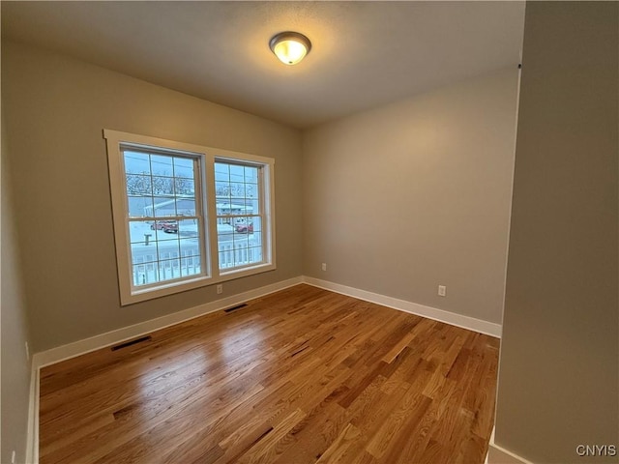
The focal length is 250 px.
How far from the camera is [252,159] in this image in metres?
3.45

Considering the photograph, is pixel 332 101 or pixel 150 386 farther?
pixel 332 101

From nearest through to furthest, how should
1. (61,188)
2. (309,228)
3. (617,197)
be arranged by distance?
1. (617,197)
2. (61,188)
3. (309,228)

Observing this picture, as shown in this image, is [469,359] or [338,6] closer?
[338,6]

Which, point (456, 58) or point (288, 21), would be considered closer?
point (288, 21)

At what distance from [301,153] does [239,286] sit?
2380mm

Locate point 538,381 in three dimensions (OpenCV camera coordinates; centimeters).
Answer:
(104, 68, 111)

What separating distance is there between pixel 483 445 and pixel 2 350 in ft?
7.70

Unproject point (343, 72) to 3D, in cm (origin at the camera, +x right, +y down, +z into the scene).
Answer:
(33, -154, 237)

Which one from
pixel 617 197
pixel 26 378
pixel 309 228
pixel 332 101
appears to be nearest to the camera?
pixel 617 197

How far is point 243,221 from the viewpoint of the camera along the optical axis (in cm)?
363

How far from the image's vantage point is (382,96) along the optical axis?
9.41ft

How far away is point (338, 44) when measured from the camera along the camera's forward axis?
1964mm

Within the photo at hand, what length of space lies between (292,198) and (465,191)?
2452 mm

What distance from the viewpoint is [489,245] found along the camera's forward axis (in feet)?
8.26

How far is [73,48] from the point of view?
1.98 m

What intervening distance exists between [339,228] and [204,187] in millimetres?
1980

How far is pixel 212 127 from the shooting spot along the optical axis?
3.03 meters

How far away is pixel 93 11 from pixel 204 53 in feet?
2.30

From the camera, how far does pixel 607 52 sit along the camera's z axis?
0.91m

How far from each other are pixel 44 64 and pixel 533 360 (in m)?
3.83

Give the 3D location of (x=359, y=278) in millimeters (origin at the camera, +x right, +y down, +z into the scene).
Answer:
(729, 687, 3588)

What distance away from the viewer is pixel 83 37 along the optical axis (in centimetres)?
185
